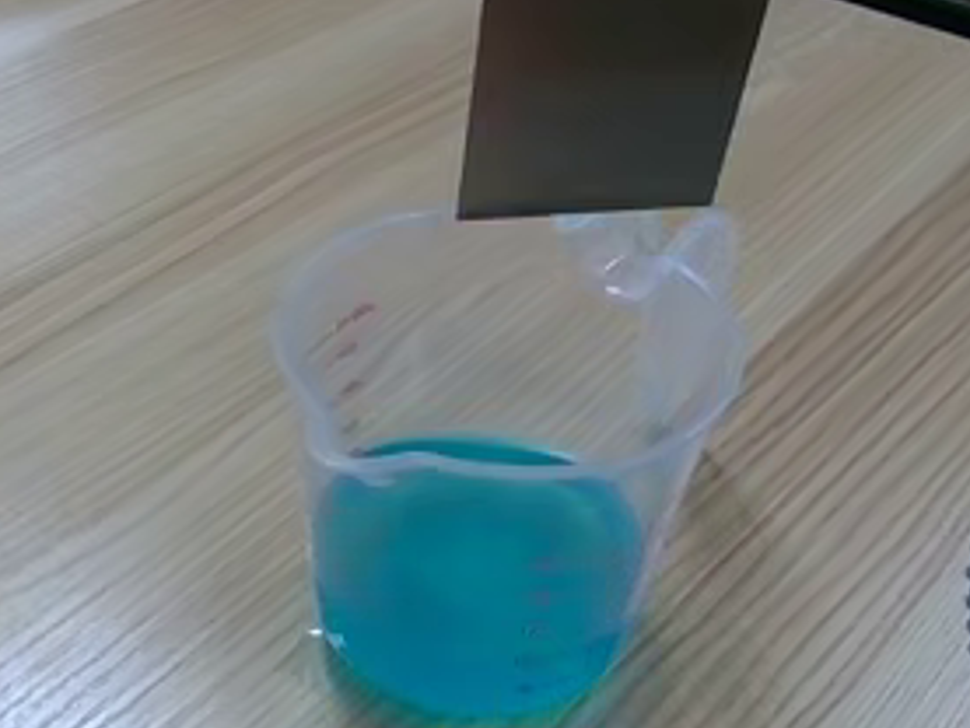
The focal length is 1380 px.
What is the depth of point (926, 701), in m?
0.315
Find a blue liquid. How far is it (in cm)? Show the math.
Pixel: (477, 600)
Opposite edges: (320, 593), (632, 593)
Size in the image = 632 - 320 = 312 px
Real size ≈ 6.7 cm
Depth = focal length · real size / size in the image = 1380 · 6.7 / 312 = 29.6 cm
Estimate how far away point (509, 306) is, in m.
0.323
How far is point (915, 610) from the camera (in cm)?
33.7
